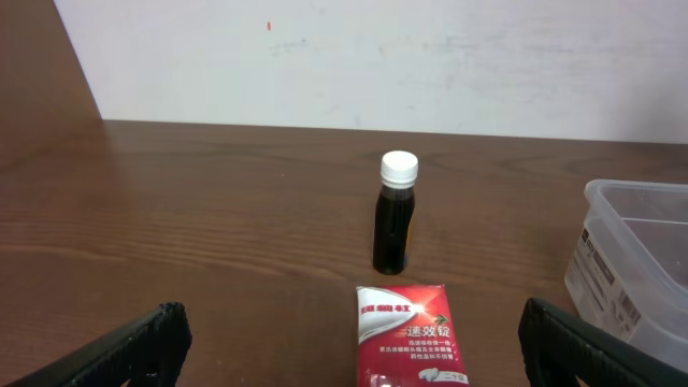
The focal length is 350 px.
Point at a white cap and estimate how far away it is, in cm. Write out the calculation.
Pixel: (400, 161)
Opposite edges: (381, 169), (417, 169)
Span in the image = 417 − 381 = 36 px
Real span ≈ 2.9 cm
Distance = focal length × real span / span in the image = 350 × 2.9 / 36 = 28.2 cm
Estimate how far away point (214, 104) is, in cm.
62.3
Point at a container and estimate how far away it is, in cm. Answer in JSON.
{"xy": [627, 273], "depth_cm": 22.8}
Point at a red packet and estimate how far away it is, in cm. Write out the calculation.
Pixel: (410, 353)
Opposite edges: (360, 336), (454, 335)
Span in the image = √((454 − 360)² + (336 − 335)²) = 94 px
Real span ≈ 6.4 cm
Distance = focal length × real span / span in the image = 350 × 6.4 / 94 = 23.8 cm
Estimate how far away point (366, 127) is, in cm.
60.9
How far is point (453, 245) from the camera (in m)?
0.364
